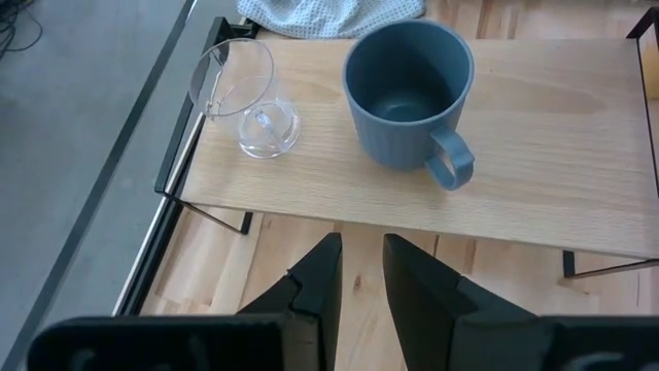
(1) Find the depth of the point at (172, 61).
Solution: 183.4 cm.
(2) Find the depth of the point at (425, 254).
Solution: 8.7 cm.
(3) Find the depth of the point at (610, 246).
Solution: 24.3 cm.
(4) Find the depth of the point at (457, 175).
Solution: 21.3 cm.
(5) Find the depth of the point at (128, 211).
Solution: 155.5 cm.
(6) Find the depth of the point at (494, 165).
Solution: 27.9 cm.
